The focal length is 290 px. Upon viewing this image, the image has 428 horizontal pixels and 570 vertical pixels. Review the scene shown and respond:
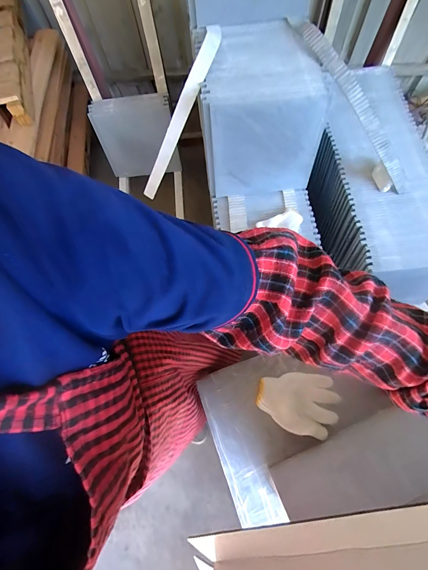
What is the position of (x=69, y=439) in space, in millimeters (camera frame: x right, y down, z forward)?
(-88, 95, 179)

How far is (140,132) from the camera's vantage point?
1.253 meters

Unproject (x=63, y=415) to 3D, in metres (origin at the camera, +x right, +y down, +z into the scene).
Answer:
(-0.091, 0.079, 0.177)

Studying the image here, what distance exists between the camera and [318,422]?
1.892ft

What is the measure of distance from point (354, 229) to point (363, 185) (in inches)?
6.75

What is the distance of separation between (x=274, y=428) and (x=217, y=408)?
0.122 m

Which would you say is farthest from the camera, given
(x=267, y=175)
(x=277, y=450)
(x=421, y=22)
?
(x=421, y=22)

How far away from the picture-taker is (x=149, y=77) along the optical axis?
142.4cm

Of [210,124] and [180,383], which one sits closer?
[180,383]

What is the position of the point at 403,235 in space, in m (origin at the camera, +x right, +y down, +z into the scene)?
(0.586, -0.155, 0.880)

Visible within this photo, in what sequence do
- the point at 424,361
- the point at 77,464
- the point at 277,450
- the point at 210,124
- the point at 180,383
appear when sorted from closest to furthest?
the point at 77,464
the point at 424,361
the point at 180,383
the point at 277,450
the point at 210,124

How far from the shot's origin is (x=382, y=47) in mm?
1060

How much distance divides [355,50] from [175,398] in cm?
168.6

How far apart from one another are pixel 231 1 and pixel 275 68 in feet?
0.770

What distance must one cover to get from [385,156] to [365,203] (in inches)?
6.73

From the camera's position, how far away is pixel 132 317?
0.176 metres

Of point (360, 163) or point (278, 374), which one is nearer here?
point (278, 374)

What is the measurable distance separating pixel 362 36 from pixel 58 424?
1.785 meters

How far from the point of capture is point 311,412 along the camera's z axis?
0.582 m

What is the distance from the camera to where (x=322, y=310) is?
9.07 inches

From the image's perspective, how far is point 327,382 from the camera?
60.4cm

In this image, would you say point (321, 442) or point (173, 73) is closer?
point (321, 442)

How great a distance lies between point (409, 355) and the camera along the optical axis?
8.64 inches
